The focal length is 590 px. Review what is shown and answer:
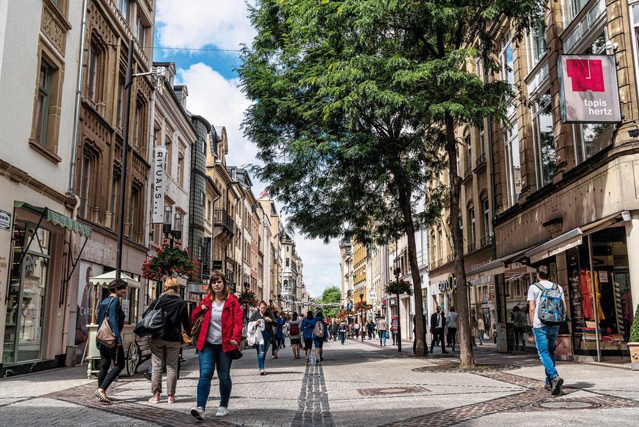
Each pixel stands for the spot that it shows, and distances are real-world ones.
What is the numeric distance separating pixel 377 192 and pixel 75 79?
33.1 ft

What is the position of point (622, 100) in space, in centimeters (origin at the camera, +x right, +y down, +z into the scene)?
(678, -253, 1333)

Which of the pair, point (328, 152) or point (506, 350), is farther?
point (506, 350)

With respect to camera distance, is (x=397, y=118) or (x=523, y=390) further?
(x=397, y=118)

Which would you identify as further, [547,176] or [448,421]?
[547,176]

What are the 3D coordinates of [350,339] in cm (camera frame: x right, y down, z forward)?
(273, 1109, 5241)

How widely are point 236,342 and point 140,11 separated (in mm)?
21494

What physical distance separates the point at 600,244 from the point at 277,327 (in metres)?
11.9

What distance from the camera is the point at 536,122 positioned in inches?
750

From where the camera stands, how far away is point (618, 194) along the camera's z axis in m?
13.0

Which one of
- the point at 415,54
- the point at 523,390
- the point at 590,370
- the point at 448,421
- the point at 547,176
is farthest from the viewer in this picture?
the point at 547,176

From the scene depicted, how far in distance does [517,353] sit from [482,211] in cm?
804

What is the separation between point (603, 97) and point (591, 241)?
359 cm

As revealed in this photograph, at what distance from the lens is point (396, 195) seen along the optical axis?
1945cm

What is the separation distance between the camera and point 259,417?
726 centimetres

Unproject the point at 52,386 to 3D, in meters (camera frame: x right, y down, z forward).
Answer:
(-4.82, 3.13, 10.75)

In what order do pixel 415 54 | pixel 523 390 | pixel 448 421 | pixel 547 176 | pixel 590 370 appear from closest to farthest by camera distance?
pixel 448 421
pixel 523 390
pixel 590 370
pixel 415 54
pixel 547 176

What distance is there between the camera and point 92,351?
39.9 feet

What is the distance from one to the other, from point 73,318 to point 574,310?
13.9m

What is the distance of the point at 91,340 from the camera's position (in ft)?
40.1

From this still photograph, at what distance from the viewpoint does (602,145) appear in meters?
14.2

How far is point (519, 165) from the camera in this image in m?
20.7

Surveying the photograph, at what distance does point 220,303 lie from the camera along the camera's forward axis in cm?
737
